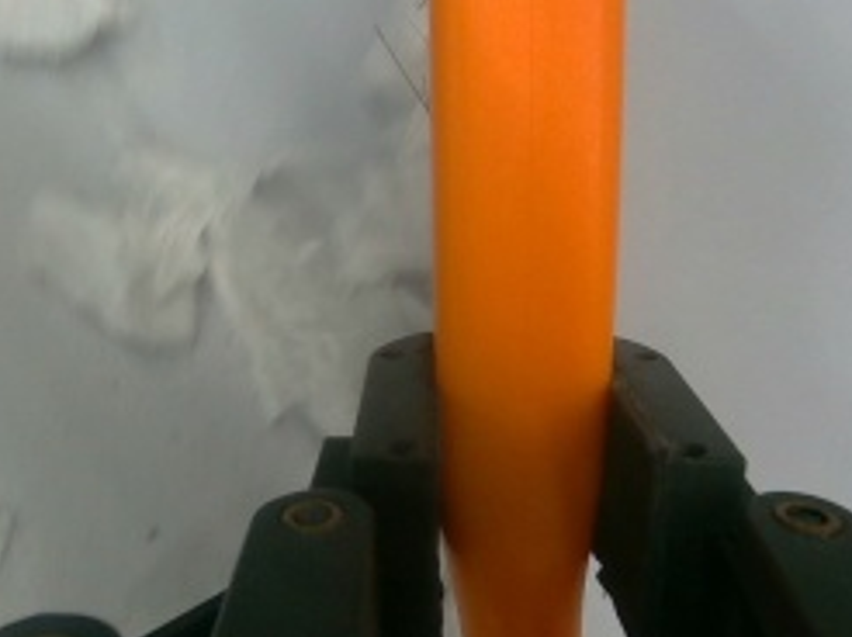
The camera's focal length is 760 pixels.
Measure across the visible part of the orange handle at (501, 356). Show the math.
Physical span ≈ 2.1 cm
Endpoints: (438, 356), (611, 356)
Span in the image = 611 - 438 = 173 px
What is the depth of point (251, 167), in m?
0.19
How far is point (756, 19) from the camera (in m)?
0.20
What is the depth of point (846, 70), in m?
0.20
